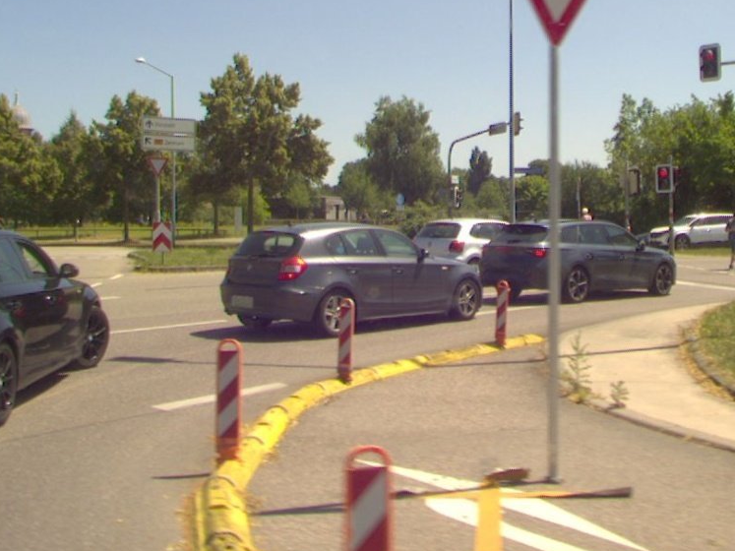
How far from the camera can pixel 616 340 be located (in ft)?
38.3

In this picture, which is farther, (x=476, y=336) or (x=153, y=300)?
(x=153, y=300)

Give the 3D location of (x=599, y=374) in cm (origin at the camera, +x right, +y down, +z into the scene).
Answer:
(227, 92, 939)

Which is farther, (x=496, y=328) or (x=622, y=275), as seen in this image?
(x=622, y=275)

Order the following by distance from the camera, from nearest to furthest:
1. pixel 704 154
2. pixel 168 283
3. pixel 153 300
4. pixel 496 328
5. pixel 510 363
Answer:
pixel 510 363 < pixel 496 328 < pixel 153 300 < pixel 168 283 < pixel 704 154

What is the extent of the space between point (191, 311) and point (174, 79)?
43.5 meters

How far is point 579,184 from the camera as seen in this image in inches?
1951

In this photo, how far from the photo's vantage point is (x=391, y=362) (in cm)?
1041

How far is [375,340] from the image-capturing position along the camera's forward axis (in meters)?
12.0

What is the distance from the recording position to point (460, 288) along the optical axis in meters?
14.2

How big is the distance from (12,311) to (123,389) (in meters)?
1.56

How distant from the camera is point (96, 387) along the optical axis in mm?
8701

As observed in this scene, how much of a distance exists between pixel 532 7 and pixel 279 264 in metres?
6.93

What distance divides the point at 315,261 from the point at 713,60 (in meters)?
18.4

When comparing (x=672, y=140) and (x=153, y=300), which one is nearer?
(x=153, y=300)

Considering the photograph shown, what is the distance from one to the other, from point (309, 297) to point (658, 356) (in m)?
4.24

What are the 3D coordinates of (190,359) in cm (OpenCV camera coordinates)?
(-187, 85, 1047)

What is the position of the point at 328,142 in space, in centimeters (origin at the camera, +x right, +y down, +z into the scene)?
(-228, -756, 5656)

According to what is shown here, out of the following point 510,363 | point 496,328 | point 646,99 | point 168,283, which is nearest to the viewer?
point 510,363

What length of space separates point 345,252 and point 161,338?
2534mm

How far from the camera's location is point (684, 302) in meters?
17.3

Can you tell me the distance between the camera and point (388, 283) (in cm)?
1296

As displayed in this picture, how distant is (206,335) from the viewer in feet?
40.8
